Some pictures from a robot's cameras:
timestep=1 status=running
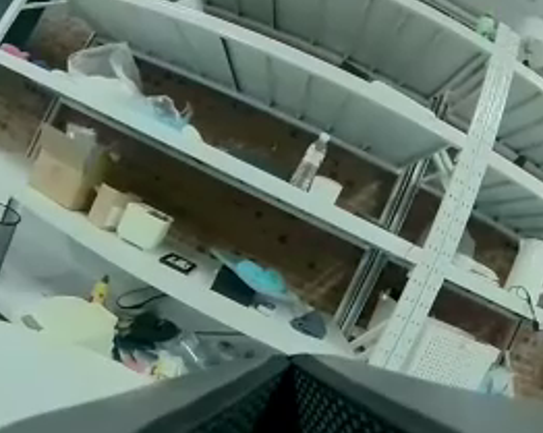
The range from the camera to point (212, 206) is 150 cm.
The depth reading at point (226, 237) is 151 cm.
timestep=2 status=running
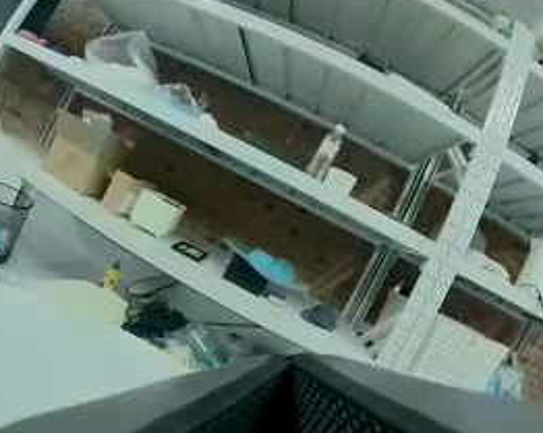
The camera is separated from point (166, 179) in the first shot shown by 150 cm.
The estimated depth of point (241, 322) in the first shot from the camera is 91 cm.
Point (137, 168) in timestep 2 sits 151 cm from the camera.
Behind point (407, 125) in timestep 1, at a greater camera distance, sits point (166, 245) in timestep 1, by 21 cm.
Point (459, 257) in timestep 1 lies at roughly 95 cm from the camera.
